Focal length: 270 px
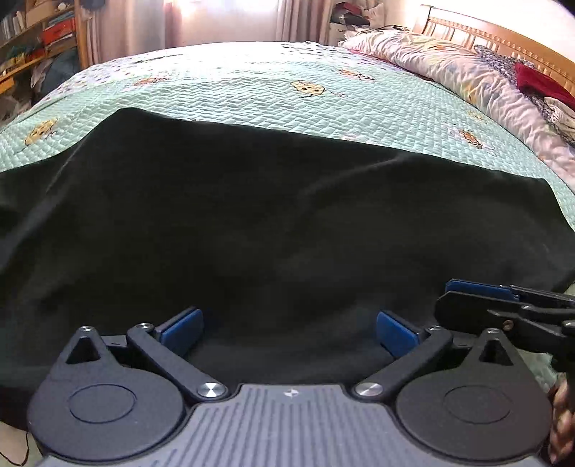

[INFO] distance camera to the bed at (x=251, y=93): 43.9 cm
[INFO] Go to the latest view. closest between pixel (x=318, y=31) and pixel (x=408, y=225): Pixel (x=408, y=225)
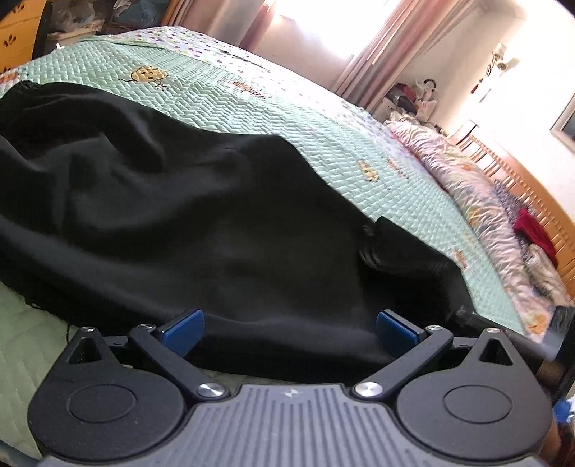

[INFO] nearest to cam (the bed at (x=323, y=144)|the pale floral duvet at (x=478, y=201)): The bed
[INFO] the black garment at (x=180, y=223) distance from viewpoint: 21.9 cm
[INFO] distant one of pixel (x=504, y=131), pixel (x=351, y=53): Pixel (x=351, y=53)
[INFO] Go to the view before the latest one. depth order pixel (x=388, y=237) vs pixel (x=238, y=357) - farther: Pixel (x=388, y=237)
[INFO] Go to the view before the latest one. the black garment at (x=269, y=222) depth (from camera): 19.3 cm
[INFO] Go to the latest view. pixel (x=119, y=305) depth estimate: 14.1 cm
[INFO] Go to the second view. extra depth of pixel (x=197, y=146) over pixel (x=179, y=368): 20.7 cm
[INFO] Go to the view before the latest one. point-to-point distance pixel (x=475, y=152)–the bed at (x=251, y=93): 43.3 cm
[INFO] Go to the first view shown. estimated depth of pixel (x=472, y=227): 22.1 cm
